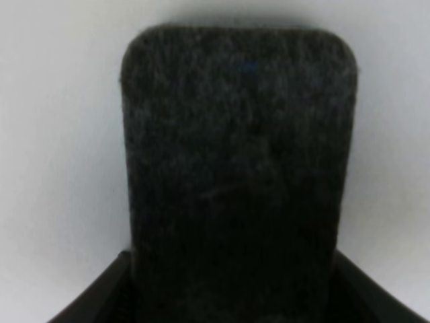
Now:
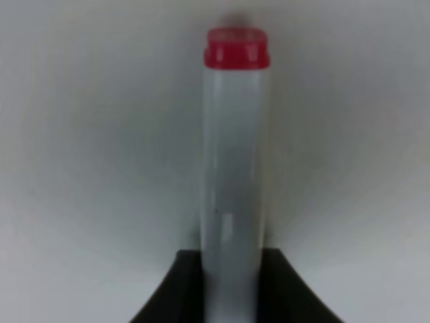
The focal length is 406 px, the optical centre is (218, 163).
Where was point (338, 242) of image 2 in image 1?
out of view
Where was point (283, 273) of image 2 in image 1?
on the gripper
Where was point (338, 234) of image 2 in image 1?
out of view
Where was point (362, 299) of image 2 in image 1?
out of view
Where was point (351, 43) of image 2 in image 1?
out of view
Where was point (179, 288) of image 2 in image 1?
on the gripper
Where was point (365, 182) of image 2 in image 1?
out of view
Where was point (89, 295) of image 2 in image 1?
out of view
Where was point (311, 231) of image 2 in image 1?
out of view
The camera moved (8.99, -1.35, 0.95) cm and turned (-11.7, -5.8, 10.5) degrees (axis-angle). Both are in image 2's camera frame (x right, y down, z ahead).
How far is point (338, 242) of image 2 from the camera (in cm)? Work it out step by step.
Same point in image 1: out of view, so can't triangulate
Depth by eye ≈ 12.5 cm
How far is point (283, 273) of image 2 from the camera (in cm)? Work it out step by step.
Same point in image 1: it moves with the camera, so can't triangulate
Depth by eye ≈ 10.0 cm
